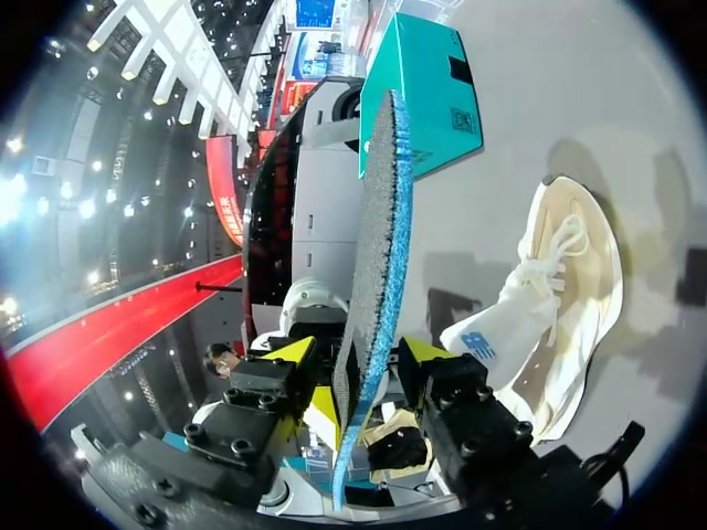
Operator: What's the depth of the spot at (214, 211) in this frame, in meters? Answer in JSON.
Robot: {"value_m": 5.122}
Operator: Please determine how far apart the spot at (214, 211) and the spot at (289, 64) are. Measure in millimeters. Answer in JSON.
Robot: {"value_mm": 4865}
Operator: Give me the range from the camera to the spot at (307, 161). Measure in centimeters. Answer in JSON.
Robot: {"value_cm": 247.9}
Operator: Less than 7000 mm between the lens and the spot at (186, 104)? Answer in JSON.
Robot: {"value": true}
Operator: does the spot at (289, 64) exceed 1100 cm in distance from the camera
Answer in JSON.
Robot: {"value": false}
